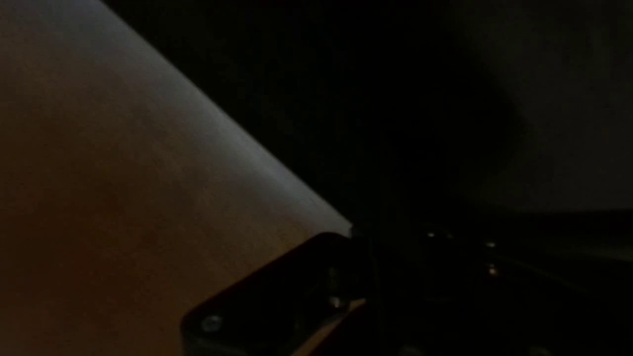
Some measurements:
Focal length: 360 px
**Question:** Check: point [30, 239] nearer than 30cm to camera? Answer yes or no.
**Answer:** Yes

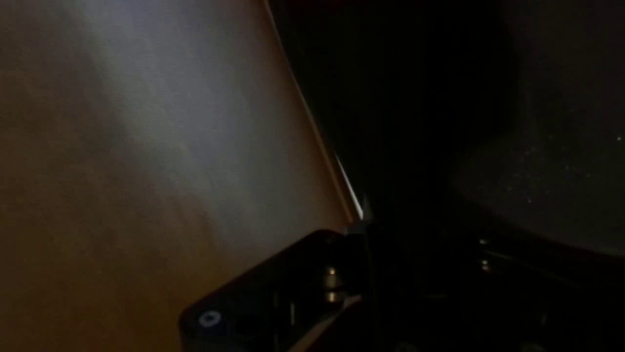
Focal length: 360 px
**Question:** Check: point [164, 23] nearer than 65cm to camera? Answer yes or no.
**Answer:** Yes

